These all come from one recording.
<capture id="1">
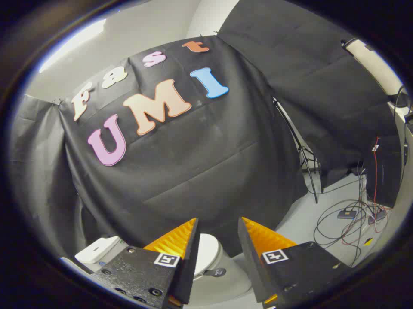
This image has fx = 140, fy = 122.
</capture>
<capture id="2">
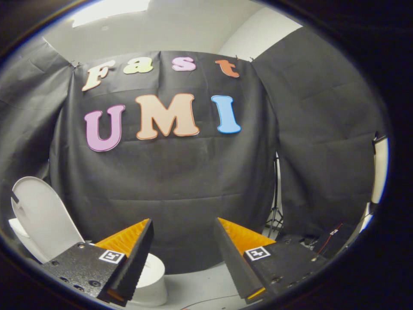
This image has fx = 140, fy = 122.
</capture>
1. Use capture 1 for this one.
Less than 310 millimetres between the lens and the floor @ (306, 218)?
No
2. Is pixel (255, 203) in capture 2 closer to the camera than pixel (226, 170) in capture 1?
No
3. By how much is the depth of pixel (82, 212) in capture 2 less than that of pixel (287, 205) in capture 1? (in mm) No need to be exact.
306 millimetres
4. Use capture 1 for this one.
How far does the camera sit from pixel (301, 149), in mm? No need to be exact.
884 millimetres
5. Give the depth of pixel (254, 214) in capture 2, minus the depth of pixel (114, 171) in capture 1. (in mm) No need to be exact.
144 millimetres
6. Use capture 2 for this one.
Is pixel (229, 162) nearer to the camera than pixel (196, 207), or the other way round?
Pixel (196, 207)
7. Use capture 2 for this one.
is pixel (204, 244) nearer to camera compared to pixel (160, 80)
Yes
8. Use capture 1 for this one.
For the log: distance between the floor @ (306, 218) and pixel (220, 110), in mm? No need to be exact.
901 millimetres
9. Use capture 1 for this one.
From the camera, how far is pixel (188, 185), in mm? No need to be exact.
689 millimetres
